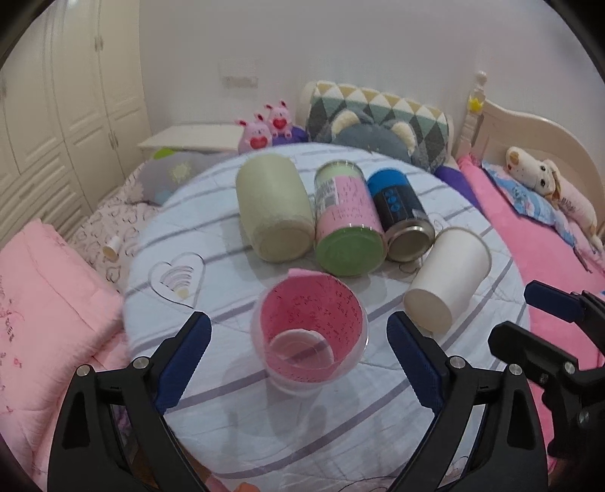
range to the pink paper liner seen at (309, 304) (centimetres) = 15.9
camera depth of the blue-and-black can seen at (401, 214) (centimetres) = 21.5
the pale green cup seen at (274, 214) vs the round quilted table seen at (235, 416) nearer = round quilted table
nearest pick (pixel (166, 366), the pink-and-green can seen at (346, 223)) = pixel (166, 366)
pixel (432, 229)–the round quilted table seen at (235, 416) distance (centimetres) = 24.3
